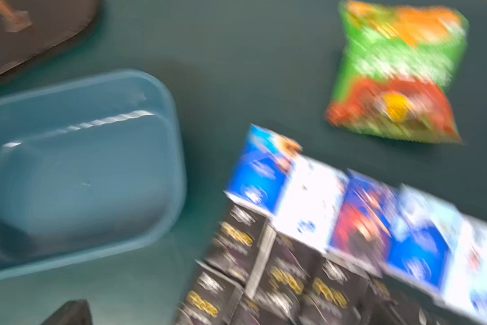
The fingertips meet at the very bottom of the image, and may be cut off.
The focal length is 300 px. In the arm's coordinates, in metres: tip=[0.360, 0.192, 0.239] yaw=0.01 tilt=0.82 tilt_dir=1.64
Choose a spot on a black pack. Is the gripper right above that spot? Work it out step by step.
Black pack: pixel (207, 306)
Where the gripper would land: (232, 290)
Error right in the picture: about -0.024 m
Error up in the picture: about -0.014 m
Picture right, in the arm's axes = (cos(yaw), sin(yaw)) = (cos(0.01), sin(0.01)) = (1.000, 0.010)
Picture up, in the arm's axes = (-sin(yaw), cos(yaw)) = (-0.010, 1.000)
Move = error right * picture right + error up * picture up = -0.024 * (1.000, 0.010) + (-0.014) * (-0.010, 1.000) = (-0.024, -0.014) m
New position = tip + move = (0.360, 0.192) + (-0.024, -0.014) = (0.336, 0.178) m
Length of the move = sqrt((-0.024)^2 + (-0.014)^2) = 0.028 m
Lined up (within 0.02 m)? 0.028 >= 0.02, so no
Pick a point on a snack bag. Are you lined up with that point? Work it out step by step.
Snack bag: pixel (406, 46)
Where the gripper would land: (232, 290)
Error right in the picture: about 0.185 m
Error up in the picture: about 0.224 m
Picture right, in the arm's axes = (cos(yaw), sin(yaw)) = (cos(0.01), sin(0.01)) = (1.000, 0.010)
Picture up, in the arm's axes = (-sin(yaw), cos(yaw)) = (-0.010, 1.000)
Move = error right * picture right + error up * picture up = 0.185 * (1.000, 0.010) + 0.224 * (-0.010, 1.000) = (0.183, 0.226) m
New position = tip + move = (0.360, 0.192) + (0.183, 0.226) = (0.543, 0.418) m
Length of the move = sqrt(0.183^2 + 0.226^2) = 0.291 m
Lined up (within 0.02 m)? 0.291 >= 0.02, so no
